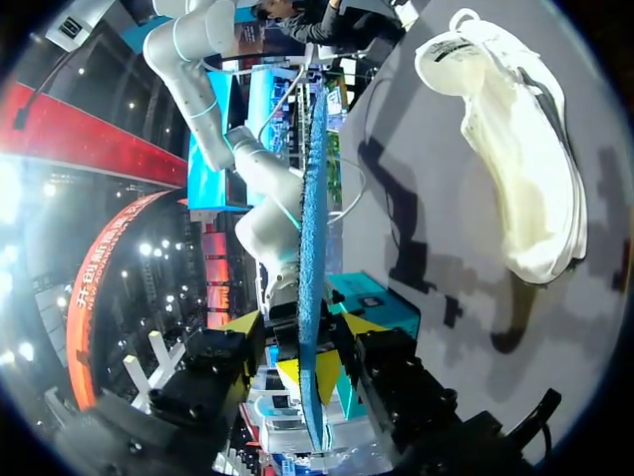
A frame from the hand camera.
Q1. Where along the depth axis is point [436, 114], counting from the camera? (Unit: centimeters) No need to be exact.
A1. About 28 centimeters.

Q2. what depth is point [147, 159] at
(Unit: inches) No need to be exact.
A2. About 123 inches.

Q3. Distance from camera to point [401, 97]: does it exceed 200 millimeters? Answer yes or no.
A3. Yes.

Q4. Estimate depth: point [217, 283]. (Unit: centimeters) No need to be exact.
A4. About 608 centimeters.

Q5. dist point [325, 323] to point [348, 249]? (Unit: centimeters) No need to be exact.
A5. About 72 centimeters.

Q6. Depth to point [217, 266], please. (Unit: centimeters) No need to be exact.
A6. About 603 centimeters.

